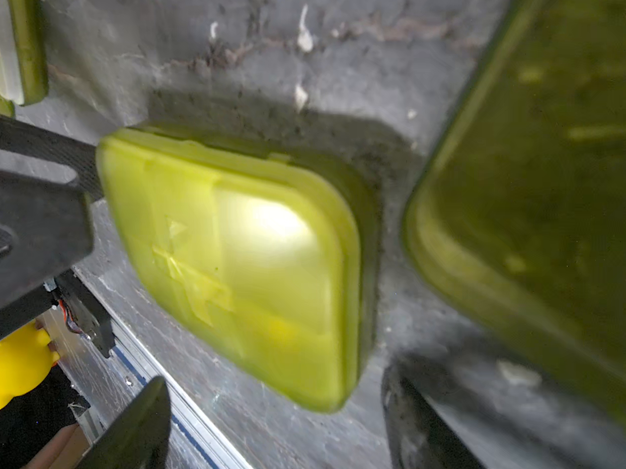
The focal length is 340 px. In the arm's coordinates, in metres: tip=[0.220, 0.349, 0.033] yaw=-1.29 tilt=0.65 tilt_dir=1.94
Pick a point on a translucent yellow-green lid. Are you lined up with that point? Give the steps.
Translucent yellow-green lid: pixel (242, 237)
Spot straight below the gripper: (292, 383)
Error right in the image ≈ -0.015 m
Error up in the image ≈ 0.042 m
Image right, in the arm's axes = (cos(yaw), sin(yaw)) = (cos(-1.29), sin(-1.29)) = (0.277, -0.961)
Image up, in the arm's axes = (-sin(yaw), cos(yaw)) = (0.961, 0.277)
Move = error right * image right + error up * image up = -0.015 * (0.277, -0.961) + 0.042 * (0.961, 0.277) = (0.036, 0.026) m
New position = tip + move = (0.220, 0.349) + (0.036, 0.026) = (0.256, 0.375) m
Distance to move = sqrt(0.036^2 + 0.026^2) = 0.044 m
Lined up (within 0.02 m)? 0.044 >= 0.02, so no
